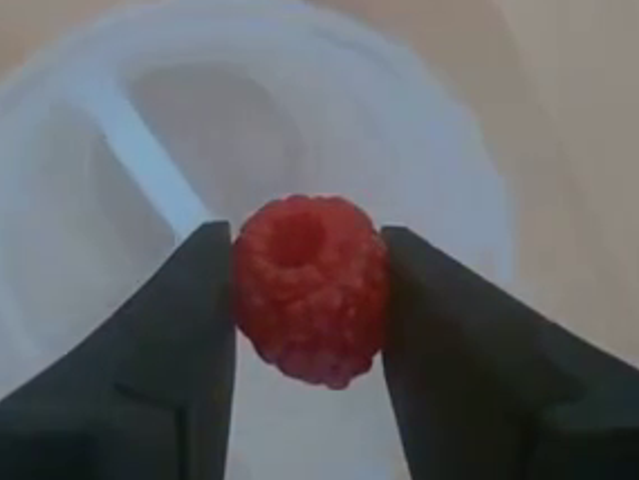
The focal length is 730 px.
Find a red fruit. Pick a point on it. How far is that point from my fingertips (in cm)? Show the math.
Where the fingertips would meet: pixel (315, 270), depth ~ 10.9 cm
Red fruit: pixel (308, 250), depth ~ 9.4 cm
Forward = object depth - fingertip depth = 9.4 - 10.9 = -1.5 cm
Right of the fingertips ~ -0.2 cm
Down from the fingertips ~ -0.5 cm
Total distance = sqrt(forward**2 + right**2 + down**2) = sqrt((-1.5)**2 + (-0.2)**2 + (-0.5)**2) = 1.6 cm
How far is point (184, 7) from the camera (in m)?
0.20
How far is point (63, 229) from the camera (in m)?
0.21
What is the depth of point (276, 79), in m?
0.21
